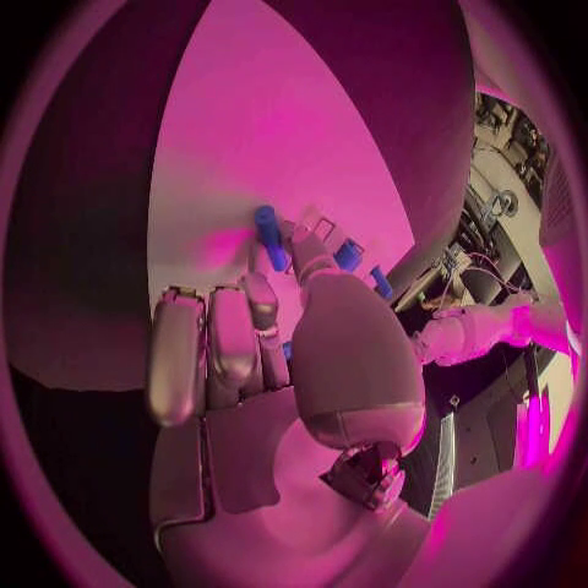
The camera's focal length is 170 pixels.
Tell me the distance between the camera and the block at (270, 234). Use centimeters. 11.5
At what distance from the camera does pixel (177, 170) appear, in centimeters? 6.7
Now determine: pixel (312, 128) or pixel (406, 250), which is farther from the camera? pixel (406, 250)
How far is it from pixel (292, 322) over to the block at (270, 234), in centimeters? 16.0
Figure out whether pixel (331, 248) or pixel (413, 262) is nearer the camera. pixel (331, 248)
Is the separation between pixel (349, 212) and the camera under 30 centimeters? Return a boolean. true
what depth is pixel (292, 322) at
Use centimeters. 25.7
